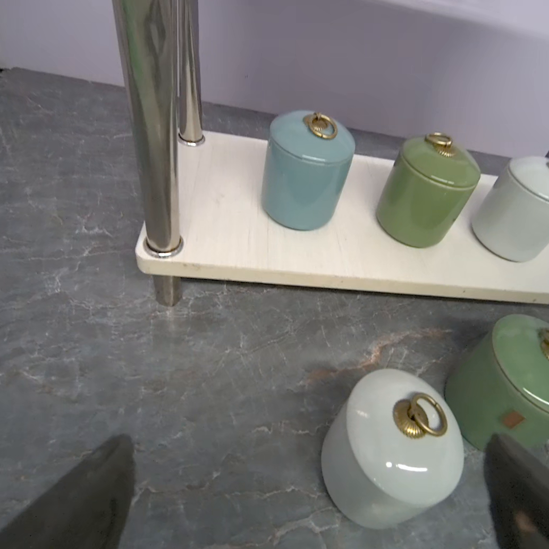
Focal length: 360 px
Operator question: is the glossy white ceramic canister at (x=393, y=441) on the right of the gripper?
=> yes
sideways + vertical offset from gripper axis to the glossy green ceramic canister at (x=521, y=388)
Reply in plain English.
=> The in-plane displacement from the gripper axis to the glossy green ceramic canister at (x=521, y=388) amounts to 154 millimeters to the right and 104 millimeters down.
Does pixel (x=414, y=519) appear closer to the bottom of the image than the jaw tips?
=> Yes.
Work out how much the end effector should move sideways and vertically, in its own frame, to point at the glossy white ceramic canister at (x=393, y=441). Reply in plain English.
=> The in-plane displacement from the gripper axis to the glossy white ceramic canister at (x=393, y=441) amounts to 53 millimeters to the right and 94 millimeters down.
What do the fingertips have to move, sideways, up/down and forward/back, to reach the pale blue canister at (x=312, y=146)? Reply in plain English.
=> To get to the pale blue canister at (x=312, y=146): 10 millimeters to the right, 28 millimeters up and 233 millimeters forward.
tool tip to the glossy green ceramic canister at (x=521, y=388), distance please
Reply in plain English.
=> Roughly 221 millimeters.
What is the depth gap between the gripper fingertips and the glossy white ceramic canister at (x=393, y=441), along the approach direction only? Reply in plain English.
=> Around 74 millimeters forward.
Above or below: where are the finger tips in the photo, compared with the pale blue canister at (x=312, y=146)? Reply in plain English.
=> In the photo, the finger tips are below the pale blue canister at (x=312, y=146).
